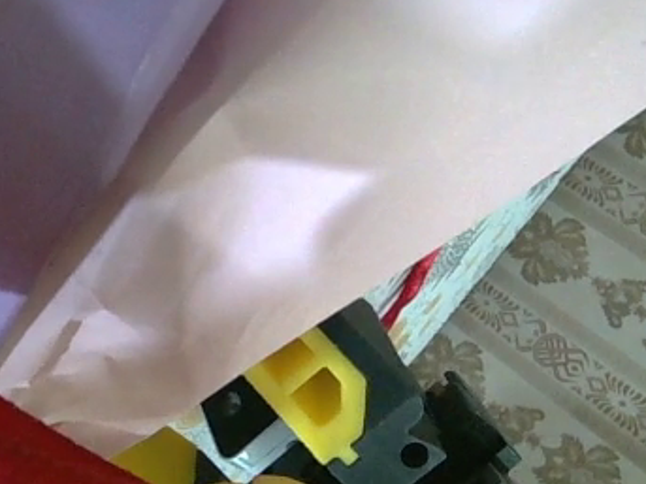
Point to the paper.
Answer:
[373,40]

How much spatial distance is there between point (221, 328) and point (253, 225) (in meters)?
0.018

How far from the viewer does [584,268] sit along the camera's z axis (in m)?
0.669

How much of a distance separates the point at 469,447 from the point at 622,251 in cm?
53.3

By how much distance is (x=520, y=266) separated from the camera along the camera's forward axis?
2.238ft

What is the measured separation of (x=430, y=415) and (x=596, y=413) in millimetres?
513

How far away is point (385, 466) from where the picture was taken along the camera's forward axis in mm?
157

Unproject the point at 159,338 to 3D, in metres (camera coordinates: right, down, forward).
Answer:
(-0.022, 0.013, 0.095)

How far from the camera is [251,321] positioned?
9.7 centimetres

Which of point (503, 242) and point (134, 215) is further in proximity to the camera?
point (503, 242)

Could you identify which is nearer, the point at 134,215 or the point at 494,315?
the point at 134,215

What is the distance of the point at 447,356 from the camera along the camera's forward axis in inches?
26.90

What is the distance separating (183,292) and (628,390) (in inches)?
24.45

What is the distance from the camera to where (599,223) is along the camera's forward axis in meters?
0.673

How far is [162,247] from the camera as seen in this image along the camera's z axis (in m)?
0.085

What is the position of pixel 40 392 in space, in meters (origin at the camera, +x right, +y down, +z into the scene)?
(-0.038, 0.020, 0.095)

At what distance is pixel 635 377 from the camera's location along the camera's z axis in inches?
25.19

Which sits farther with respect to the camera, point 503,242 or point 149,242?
point 503,242
